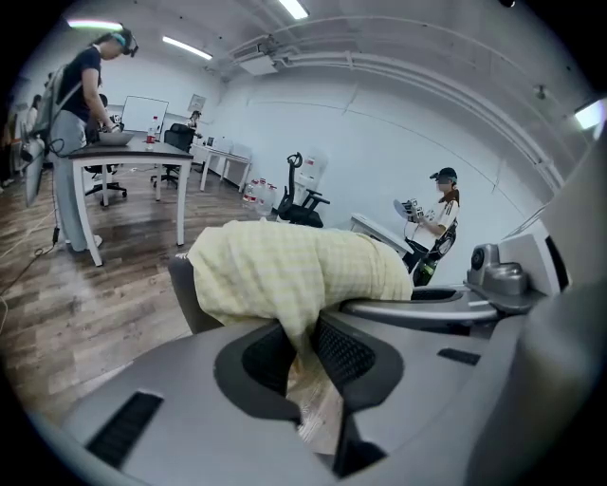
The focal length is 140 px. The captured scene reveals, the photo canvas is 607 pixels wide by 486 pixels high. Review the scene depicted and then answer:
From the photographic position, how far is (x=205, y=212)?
63.36 inches

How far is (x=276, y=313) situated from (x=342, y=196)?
6.933 feet

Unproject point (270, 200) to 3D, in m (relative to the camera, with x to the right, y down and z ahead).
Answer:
(-0.549, -0.694, 2.277)

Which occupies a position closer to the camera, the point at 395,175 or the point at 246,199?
the point at 395,175

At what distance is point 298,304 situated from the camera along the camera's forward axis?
0.294 feet

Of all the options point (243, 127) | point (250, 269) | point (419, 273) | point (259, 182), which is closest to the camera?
point (250, 269)

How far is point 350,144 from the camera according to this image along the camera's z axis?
5.841ft

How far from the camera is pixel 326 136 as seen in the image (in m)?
1.907

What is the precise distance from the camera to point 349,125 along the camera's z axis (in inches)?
67.83

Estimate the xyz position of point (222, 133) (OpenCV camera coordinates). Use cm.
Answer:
(-217.2, -291.8, 295.8)

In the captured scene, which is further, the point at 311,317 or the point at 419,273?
the point at 419,273

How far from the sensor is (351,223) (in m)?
1.187

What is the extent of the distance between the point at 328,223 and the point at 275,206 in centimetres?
101.9

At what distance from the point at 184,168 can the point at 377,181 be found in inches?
81.81

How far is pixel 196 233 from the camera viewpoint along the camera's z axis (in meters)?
1.216

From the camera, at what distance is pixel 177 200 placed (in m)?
0.824

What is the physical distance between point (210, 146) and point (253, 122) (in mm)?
1204
